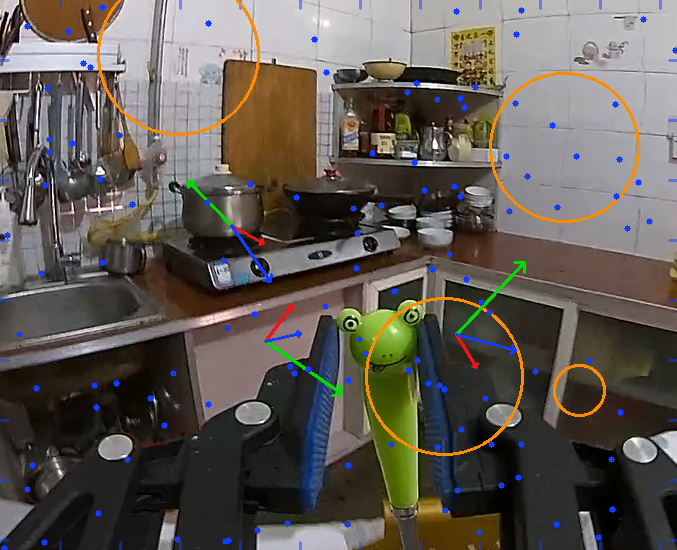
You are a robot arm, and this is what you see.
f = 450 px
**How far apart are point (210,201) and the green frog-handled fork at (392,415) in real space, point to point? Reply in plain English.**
In the real scene, point (210,201) and the green frog-handled fork at (392,415) are separated by 1.17 m, point to point.

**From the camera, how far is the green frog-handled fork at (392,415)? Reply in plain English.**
The estimated depth of the green frog-handled fork at (392,415) from the camera is 0.12 m.

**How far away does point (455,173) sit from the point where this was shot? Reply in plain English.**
The picture puts point (455,173) at a depth of 2.01 m.

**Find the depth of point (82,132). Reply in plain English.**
The depth of point (82,132) is 1.18 m.

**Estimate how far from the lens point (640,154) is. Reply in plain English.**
Point (640,154) appears at a camera distance of 1.42 m.

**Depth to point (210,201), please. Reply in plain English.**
The scene depth at point (210,201) is 1.21 m.

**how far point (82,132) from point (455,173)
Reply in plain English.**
Taking depth into account, point (82,132) and point (455,173) are 1.57 m apart.

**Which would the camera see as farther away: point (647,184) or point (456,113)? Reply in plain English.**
Of point (647,184) and point (456,113), the one with the larger depth is point (456,113).

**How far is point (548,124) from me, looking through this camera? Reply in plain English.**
The distance between the lens and point (548,124) is 1.69 m.

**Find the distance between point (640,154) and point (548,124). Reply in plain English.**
The distance of point (640,154) from point (548,124) is about 0.42 m.

